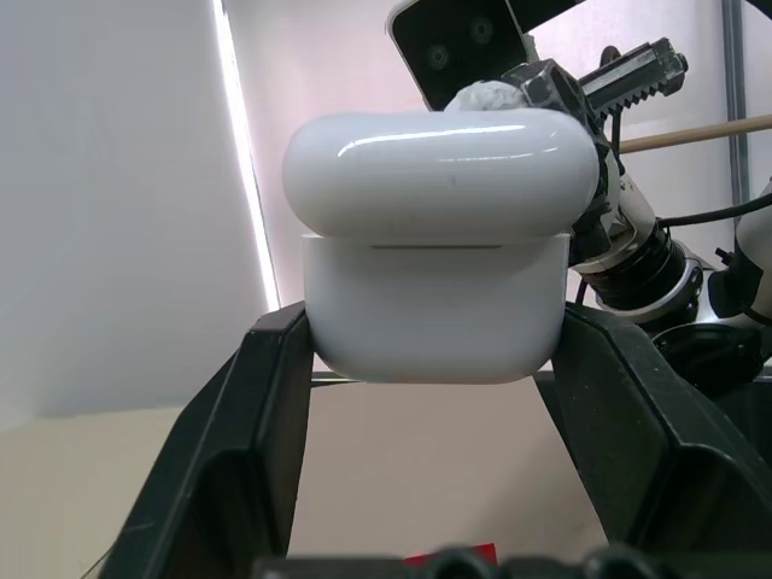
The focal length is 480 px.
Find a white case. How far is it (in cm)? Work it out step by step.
Position in the image: (434, 259)
Endpoints: (304, 252), (568, 244)
Size in pixels = sqrt((568 - 304)**2 + (252 - 244)**2) = 264 px
Real size ~ 4.8 cm
Distance = focal length * real size / size in pixels = 480 * 4.8 / 264 = 8.7 cm
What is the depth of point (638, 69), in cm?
13.4
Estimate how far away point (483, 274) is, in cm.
8.5
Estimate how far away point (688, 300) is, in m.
0.30
